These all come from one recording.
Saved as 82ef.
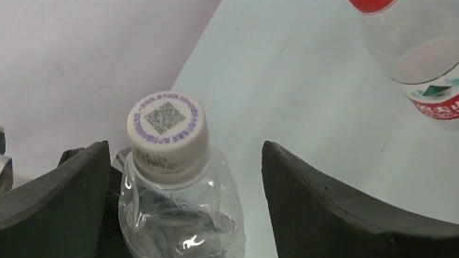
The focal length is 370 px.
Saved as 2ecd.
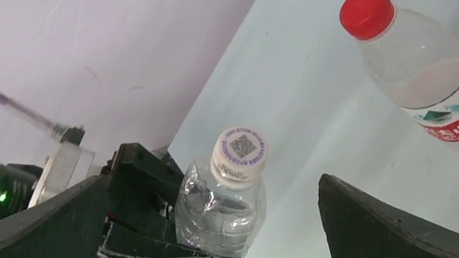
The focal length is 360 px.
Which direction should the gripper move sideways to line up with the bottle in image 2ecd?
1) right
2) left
1)
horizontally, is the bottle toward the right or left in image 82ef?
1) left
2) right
2)
